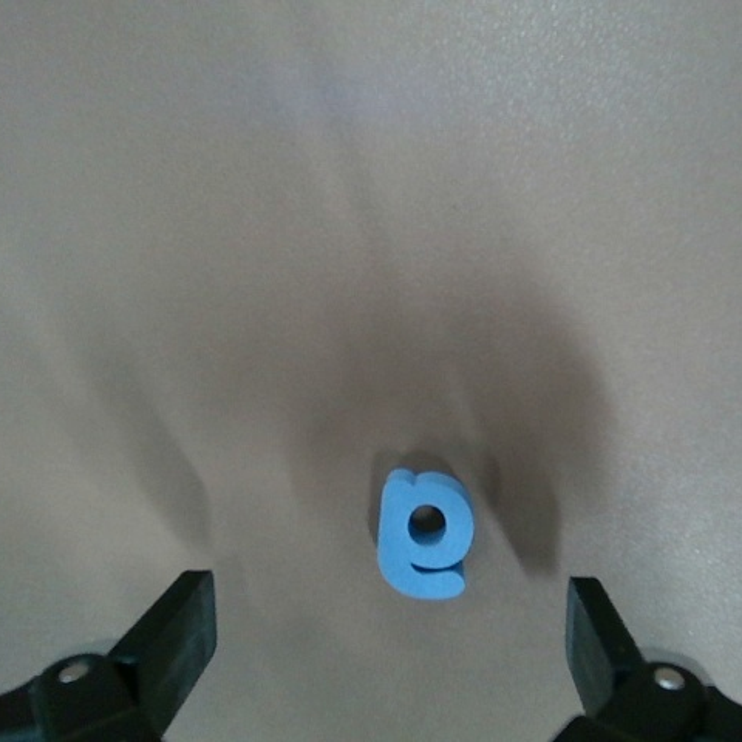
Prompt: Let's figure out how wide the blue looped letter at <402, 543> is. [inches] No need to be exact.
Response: Approximately 1 in

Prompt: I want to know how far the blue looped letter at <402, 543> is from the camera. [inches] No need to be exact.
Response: Approximately 6 in

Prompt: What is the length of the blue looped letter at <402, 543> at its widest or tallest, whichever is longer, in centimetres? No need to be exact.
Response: Approximately 3 cm

